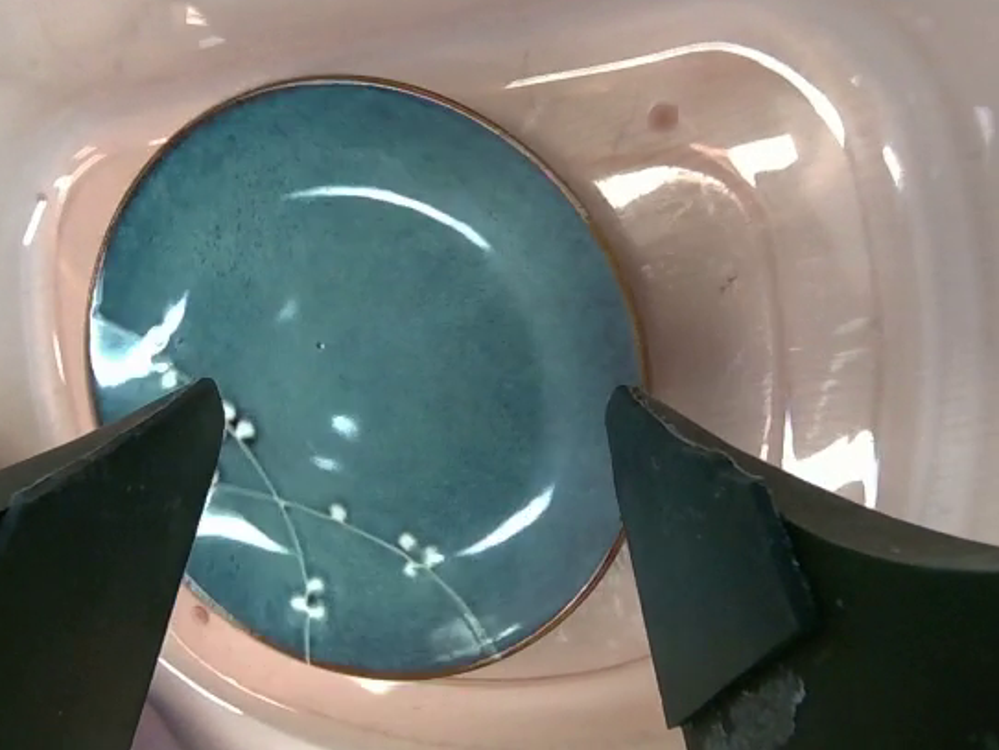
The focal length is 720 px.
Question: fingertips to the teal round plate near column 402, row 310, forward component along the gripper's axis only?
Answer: 0.074 m.

